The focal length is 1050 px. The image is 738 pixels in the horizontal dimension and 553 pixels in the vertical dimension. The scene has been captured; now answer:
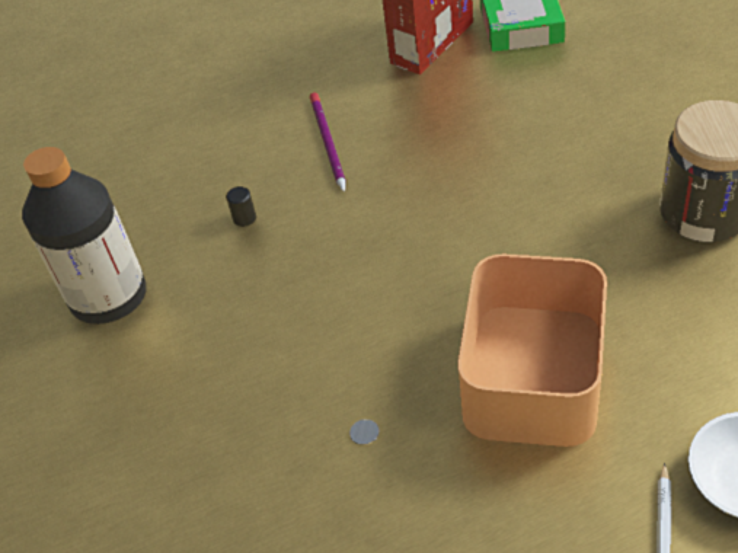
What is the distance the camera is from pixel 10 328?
912 millimetres

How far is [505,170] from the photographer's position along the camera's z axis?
38.28 inches

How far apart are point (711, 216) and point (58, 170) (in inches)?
20.28

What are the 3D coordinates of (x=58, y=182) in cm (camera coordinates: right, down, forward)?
(-22.9, -7.0, 81.2)

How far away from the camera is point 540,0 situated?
1.09m

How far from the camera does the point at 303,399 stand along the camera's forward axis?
2.720 feet

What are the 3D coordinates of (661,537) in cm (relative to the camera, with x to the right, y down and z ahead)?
(20.1, 18.0, 70.7)

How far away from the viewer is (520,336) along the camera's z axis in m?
0.84

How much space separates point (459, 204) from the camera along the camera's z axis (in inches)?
37.42

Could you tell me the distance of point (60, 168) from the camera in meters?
0.81

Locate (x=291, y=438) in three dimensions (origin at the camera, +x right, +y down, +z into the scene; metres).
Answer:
(-0.058, 0.123, 0.806)

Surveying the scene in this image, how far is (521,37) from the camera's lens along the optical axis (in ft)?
3.54

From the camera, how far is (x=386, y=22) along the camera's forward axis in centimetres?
105.4
